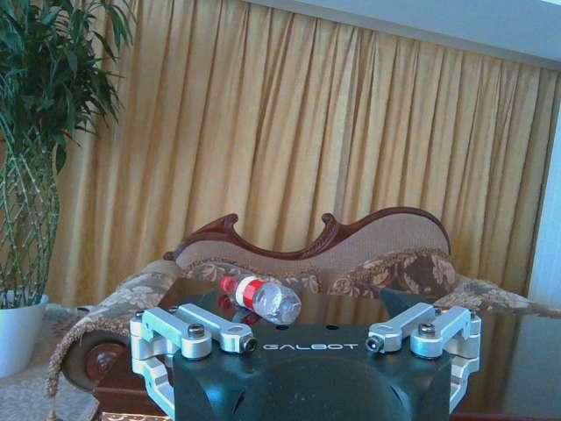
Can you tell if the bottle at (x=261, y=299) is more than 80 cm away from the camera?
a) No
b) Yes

a) No

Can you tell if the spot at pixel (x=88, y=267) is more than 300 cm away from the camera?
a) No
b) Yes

a) No

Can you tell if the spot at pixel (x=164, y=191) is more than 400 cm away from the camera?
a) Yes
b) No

b) No

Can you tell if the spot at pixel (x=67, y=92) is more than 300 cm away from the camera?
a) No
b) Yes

a) No

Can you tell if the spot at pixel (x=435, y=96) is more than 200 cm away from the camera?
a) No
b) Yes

b) Yes

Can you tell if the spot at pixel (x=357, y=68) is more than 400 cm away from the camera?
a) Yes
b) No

b) No

